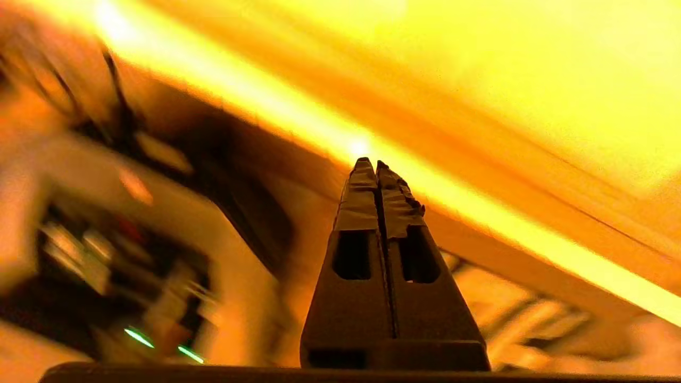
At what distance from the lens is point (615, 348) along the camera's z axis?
2.509 ft

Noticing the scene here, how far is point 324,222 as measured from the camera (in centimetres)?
74.0
